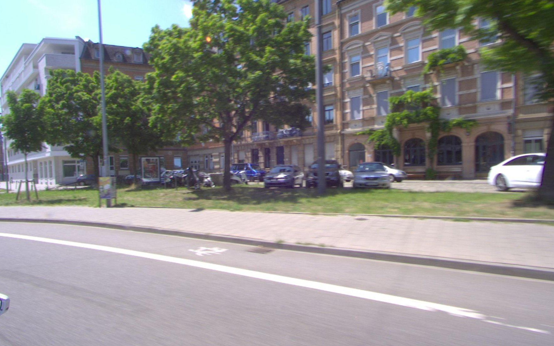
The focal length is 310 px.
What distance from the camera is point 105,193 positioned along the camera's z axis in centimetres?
1306

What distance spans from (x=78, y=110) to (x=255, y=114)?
694 inches

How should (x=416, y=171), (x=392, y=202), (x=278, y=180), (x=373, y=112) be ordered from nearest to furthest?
1. (x=392, y=202)
2. (x=278, y=180)
3. (x=416, y=171)
4. (x=373, y=112)

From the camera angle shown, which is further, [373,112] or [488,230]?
[373,112]

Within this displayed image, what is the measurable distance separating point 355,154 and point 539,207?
23.3 meters

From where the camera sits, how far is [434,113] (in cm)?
2317

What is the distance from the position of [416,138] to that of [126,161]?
3812cm

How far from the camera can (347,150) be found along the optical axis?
29114 millimetres

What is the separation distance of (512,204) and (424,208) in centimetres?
214

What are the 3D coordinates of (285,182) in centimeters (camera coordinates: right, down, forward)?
(50, 50, 1718)

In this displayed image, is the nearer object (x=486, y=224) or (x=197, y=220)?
(x=486, y=224)

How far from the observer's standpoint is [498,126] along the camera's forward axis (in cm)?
2127

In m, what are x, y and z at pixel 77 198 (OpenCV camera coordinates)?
(-11.69, 1.43, 18.13)

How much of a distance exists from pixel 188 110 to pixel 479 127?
66.2 ft

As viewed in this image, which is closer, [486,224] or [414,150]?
[486,224]

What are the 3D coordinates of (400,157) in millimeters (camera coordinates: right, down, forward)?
(10469, -1234, 25787)

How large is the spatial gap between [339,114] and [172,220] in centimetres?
2309

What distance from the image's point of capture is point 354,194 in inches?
487

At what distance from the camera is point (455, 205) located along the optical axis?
8.75 meters

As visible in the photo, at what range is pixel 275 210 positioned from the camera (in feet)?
33.2

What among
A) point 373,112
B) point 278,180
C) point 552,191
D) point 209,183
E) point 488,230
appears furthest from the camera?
point 373,112

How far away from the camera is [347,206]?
9714 mm

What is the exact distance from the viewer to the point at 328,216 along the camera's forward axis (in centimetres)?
897
